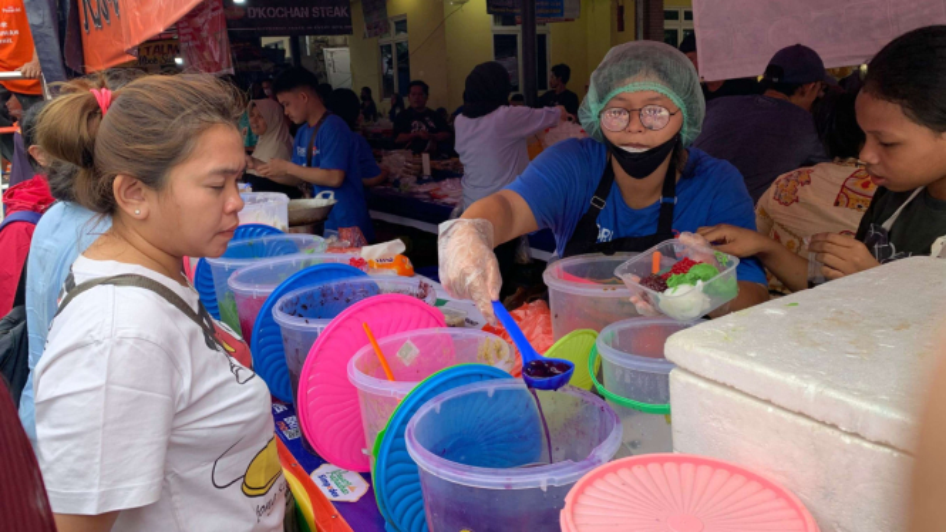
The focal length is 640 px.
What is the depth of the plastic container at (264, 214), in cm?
338.1
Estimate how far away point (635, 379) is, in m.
1.233
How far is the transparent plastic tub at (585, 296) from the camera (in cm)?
175.2
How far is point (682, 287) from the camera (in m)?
1.612
